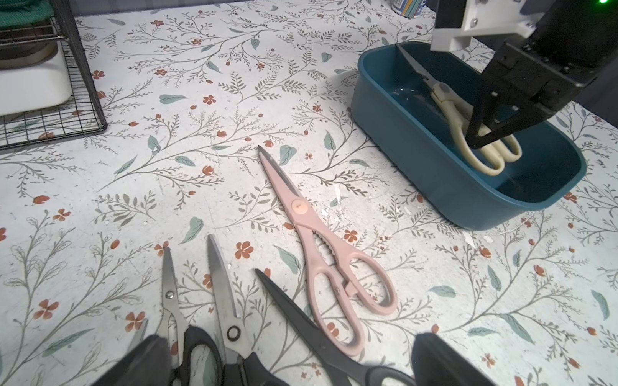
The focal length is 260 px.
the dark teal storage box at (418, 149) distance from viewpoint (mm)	275
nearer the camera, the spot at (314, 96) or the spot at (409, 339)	spot at (409, 339)
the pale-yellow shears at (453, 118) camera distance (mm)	312
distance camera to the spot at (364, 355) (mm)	200
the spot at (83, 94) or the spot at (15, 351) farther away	spot at (83, 94)
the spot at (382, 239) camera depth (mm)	263
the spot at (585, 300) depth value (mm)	273
